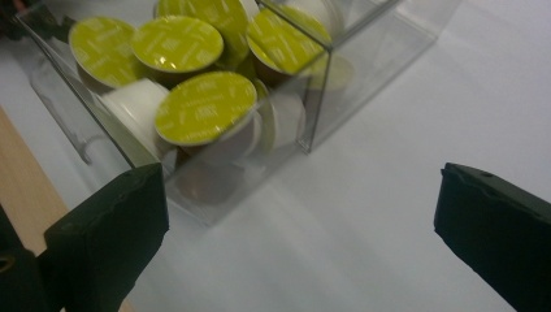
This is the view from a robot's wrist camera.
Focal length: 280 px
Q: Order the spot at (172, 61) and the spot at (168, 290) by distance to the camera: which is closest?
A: The spot at (172, 61)
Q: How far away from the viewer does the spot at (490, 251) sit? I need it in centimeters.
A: 7.0 centimetres
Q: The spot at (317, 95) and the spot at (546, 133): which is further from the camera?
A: The spot at (546, 133)
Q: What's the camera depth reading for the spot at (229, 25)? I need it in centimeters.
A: 17.7 centimetres
